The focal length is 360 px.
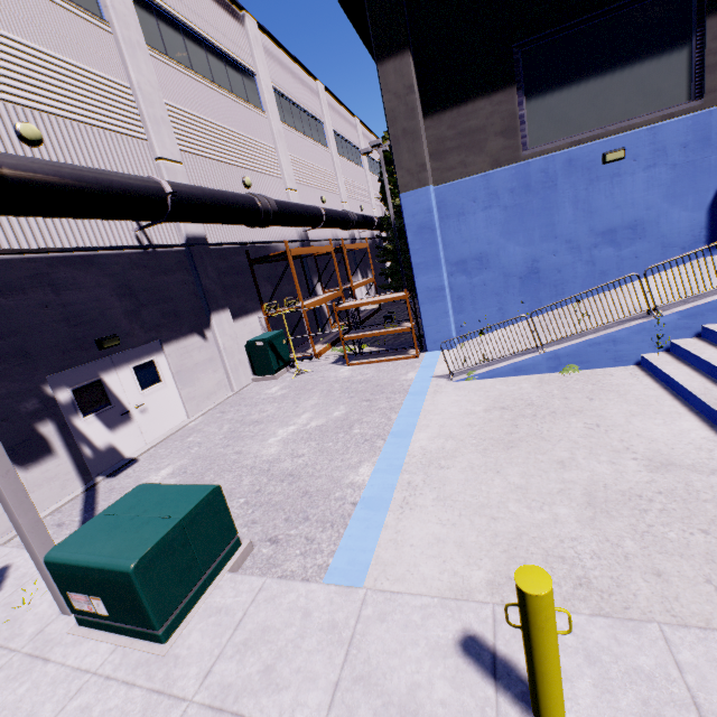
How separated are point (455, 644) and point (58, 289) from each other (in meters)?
9.71

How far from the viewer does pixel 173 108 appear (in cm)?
1162

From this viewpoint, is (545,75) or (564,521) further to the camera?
(545,75)

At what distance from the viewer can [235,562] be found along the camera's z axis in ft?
15.0

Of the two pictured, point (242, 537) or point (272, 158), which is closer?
point (242, 537)

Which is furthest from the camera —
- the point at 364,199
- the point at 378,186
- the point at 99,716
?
the point at 378,186

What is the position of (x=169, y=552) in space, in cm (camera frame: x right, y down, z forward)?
(-201, 207, 381)

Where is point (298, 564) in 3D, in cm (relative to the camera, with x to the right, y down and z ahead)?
(-75, 258, 450)

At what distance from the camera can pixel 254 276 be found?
14.5 m

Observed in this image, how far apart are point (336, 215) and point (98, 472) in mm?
16186

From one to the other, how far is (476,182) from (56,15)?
1127cm

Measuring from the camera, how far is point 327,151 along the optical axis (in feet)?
78.3

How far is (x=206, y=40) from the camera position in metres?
13.6

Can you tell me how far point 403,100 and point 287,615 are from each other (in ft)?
39.1

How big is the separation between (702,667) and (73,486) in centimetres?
1004

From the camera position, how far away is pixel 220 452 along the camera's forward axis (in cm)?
819

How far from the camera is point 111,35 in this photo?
388 inches

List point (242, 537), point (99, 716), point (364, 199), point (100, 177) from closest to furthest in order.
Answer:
point (99, 716)
point (242, 537)
point (100, 177)
point (364, 199)

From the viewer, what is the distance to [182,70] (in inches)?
480

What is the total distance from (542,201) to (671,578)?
32.1 ft

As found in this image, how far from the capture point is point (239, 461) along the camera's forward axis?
755 cm

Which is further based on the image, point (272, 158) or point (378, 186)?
point (378, 186)

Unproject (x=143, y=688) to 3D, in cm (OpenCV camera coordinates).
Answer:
(-197, 303, 329)
